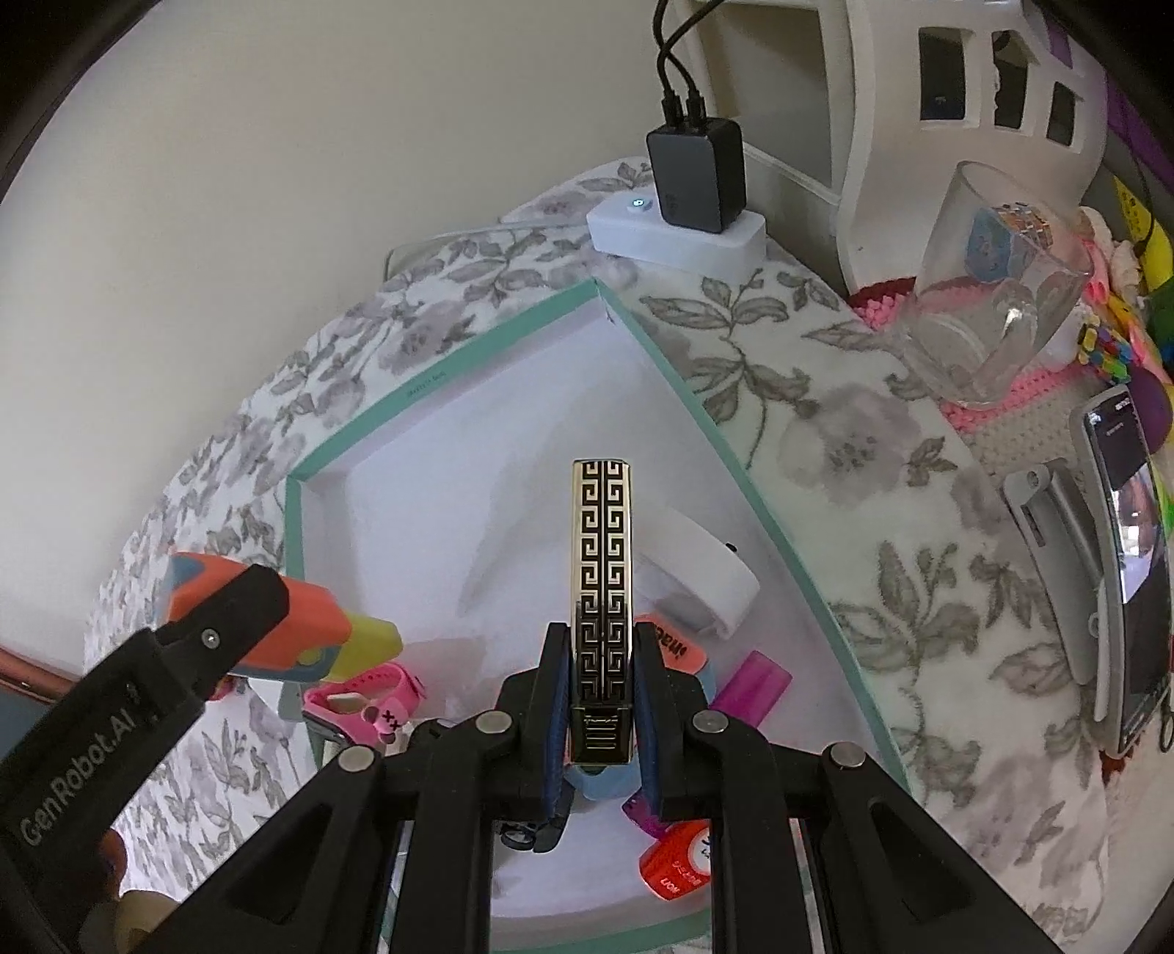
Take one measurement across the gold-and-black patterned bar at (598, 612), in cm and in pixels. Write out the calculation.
Real span ≈ 1.5 cm
Opposite edges: (572, 612), (631, 613)
Span in pixels = √((631 − 572)² + (613 − 612)²) = 59 px
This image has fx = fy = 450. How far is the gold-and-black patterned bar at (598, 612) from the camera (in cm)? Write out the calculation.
Distance from the camera = focal length × real span / span in pixels = 450 × 1.5 / 59 = 11.4 cm
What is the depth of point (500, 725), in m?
0.075
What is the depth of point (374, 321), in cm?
33.6
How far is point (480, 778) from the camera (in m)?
0.063
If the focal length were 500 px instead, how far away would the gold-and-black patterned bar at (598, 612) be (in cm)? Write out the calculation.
Distance from the camera = focal length × real span / span in pixels = 500 × 1.5 / 59 = 12.7 cm
